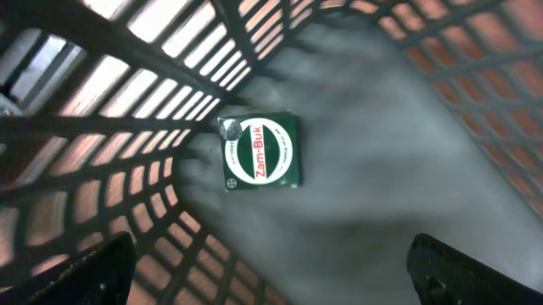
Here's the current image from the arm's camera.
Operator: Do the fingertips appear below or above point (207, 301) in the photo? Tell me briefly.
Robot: The fingertips appear above point (207, 301) in the photo.
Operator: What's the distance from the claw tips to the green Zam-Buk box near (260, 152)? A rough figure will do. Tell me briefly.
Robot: I'd put it at 6 inches.
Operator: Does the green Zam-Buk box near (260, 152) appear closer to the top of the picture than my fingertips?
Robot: Yes.
